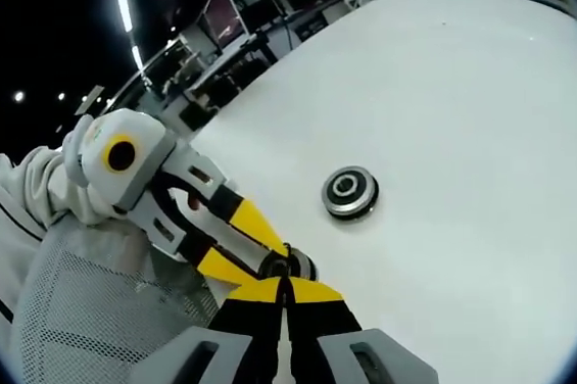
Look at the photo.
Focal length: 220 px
<question>Could you estimate how far the dark disc at (351, 191) is from the camera?</question>
<answer>The dark disc at (351, 191) lies at roughly 148mm from the camera.</answer>
<question>gripper aperture needed for the dark disc at (351, 191)?</question>
<answer>The width of the dark disc at (351, 191) is 41mm.</answer>
